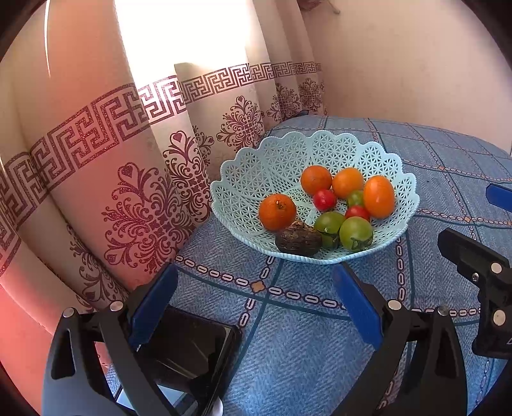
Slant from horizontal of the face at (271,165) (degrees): 48 deg
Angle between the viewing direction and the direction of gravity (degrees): 51 deg
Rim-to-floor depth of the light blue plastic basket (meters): 0.05m
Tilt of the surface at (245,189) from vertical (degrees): 45 deg
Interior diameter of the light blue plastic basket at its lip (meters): 0.21m
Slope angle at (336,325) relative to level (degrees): 0 deg
